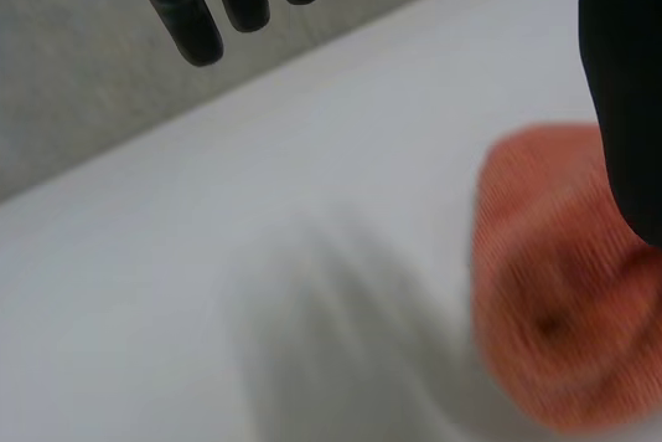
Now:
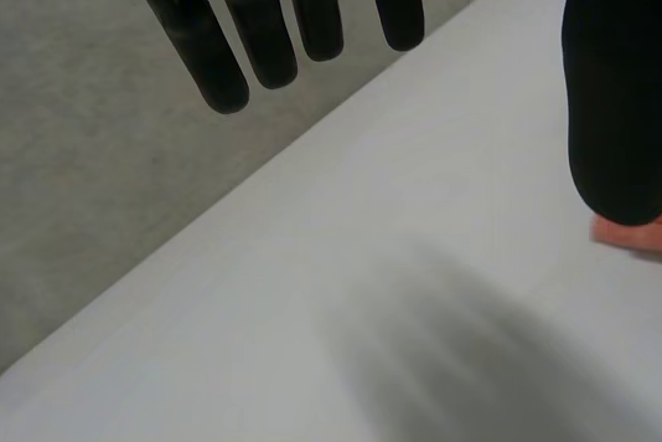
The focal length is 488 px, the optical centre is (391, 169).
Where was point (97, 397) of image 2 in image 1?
[76, 259]
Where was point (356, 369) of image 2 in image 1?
[379, 257]
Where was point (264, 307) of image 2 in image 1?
[272, 196]
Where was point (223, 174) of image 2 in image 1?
[221, 73]
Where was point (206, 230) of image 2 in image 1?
[198, 124]
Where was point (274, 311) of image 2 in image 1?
[284, 200]
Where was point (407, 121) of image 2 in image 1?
[430, 51]
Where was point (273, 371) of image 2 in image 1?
[284, 252]
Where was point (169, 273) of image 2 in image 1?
[155, 158]
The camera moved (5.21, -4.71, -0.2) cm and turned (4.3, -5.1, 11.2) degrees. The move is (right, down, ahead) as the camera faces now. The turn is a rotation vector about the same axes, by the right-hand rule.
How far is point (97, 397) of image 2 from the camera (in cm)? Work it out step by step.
In image 1: (76, 259)
Lens distortion: small
Without the rotation = (76, 259) rotated by (-4.3, 5.1, -11.2) degrees = (154, 346)
Disparity in x = 154 - 97 = 57 px
Pixels from centre = 154 - 391 = -237 px
Depth = (focal length * move right - pixels from centre * move ahead) / disparity = (488 * 5.21 - (-237) * (-0.2)) / 57 = (2542.48 - 47.4) / 57 = 2495.08 / 57 = 43.8 cm
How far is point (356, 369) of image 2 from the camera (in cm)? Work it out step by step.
In image 1: (379, 257)
Lens distortion: small
Without the rotation = (379, 257) rotated by (-4.3, 5.1, -11.2) degrees = (444, 292)
Disparity in x = 444 - 356 = 88 px
Pixels from centre = 444 - 391 = 53 px
Depth = (focal length * move right - pixels from centre * move ahead) / disparity = (488 * 5.21 - 53 * (-0.2)) / 88 = (2542.48 - (-10.6)) / 88 = 2553.08 / 88 = 29.0 cm
